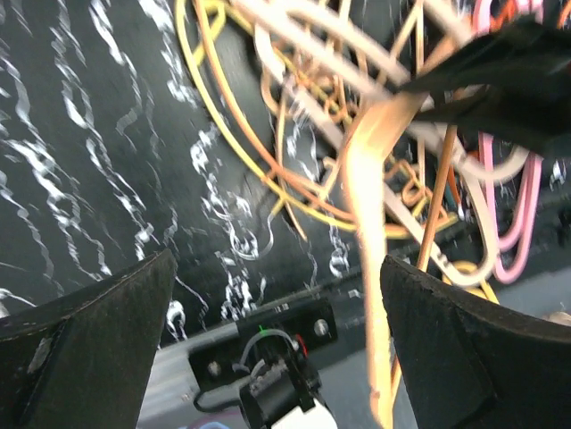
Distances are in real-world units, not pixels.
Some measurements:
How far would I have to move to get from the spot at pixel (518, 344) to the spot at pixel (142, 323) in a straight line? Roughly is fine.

About 10 cm

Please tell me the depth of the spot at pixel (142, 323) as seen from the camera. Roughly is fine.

About 12 cm

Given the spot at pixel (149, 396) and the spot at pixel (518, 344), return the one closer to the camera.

The spot at pixel (518, 344)

